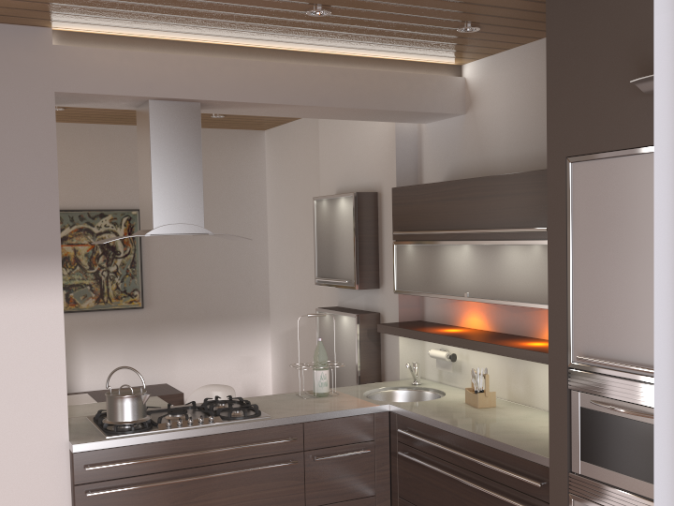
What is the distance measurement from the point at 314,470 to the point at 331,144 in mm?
2437

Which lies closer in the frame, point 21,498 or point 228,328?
point 21,498

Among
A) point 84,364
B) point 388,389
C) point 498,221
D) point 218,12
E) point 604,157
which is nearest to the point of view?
point 604,157

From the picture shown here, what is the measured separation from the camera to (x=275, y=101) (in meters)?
4.07

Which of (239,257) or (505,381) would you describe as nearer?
(505,381)

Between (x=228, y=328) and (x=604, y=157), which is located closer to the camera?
(x=604, y=157)

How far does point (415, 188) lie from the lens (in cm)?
447

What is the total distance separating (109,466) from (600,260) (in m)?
2.24

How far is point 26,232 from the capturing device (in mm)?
3558

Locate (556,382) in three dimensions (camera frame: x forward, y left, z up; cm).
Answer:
(308, -82, -48)

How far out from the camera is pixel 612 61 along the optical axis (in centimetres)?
280

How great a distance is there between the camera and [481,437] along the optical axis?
3576 millimetres

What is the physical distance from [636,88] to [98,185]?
15.7 ft

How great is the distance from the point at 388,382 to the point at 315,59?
1.92 m

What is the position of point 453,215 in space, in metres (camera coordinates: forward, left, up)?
(4.15, -0.58, 0.19)

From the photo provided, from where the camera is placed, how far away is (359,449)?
4.21 meters

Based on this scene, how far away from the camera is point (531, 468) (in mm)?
3284

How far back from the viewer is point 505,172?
14.0 ft

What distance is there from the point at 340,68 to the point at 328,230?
4.74ft

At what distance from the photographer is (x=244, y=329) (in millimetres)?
7121

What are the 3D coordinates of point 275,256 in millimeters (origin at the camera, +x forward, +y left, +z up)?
(7067, 522, -29)

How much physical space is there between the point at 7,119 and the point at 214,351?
3768 mm

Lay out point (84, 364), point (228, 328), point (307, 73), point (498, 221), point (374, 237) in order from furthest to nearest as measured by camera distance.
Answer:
point (228, 328), point (84, 364), point (374, 237), point (307, 73), point (498, 221)
